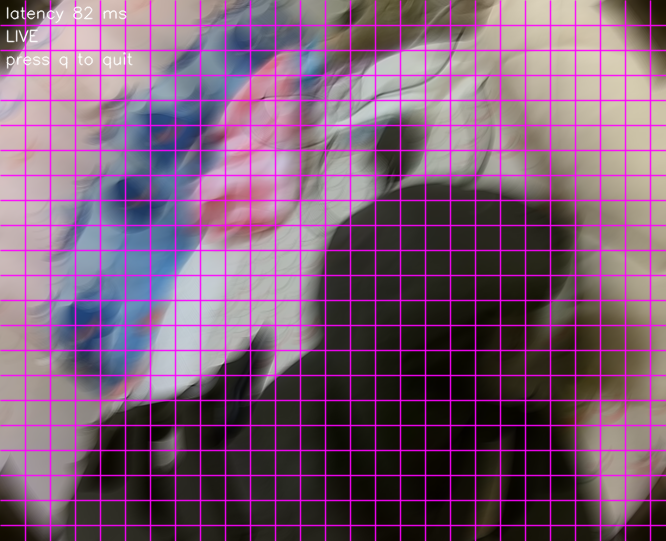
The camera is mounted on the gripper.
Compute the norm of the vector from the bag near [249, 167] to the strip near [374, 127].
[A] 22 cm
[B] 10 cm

A

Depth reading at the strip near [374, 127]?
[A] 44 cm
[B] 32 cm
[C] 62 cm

B

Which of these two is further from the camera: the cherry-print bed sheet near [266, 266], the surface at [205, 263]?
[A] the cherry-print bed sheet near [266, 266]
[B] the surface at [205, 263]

B

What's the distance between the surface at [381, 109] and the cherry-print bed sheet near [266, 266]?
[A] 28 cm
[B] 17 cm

A

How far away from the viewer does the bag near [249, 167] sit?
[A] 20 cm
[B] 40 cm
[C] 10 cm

B

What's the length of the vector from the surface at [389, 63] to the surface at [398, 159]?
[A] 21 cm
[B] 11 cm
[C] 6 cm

A

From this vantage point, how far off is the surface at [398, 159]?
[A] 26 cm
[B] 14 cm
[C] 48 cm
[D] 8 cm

A

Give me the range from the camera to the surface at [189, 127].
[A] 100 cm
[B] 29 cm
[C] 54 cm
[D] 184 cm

C

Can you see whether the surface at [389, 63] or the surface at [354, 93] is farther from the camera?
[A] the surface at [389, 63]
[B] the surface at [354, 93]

B

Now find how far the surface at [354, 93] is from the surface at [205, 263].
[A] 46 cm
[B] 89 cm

A

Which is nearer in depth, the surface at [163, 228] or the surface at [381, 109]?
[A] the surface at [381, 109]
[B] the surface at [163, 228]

A

